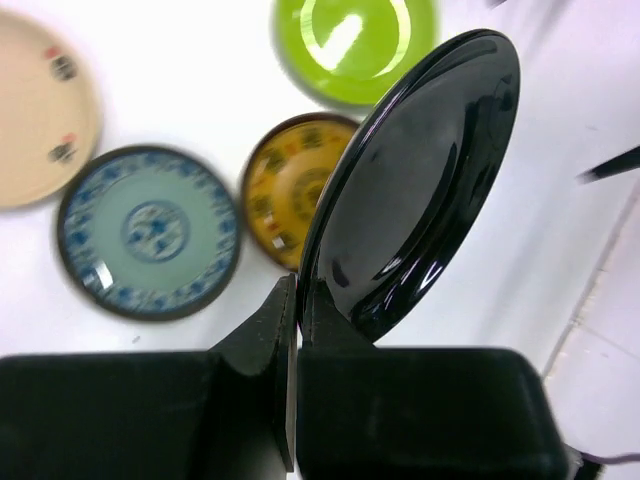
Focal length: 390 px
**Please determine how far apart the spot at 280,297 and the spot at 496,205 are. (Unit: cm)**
34.7 centimetres

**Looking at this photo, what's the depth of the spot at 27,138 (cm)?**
31.5 centimetres

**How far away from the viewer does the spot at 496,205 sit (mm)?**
406 millimetres

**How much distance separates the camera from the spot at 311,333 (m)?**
0.093 metres

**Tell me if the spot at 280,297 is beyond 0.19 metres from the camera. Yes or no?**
no

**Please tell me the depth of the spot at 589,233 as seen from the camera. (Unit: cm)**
43.2 centimetres

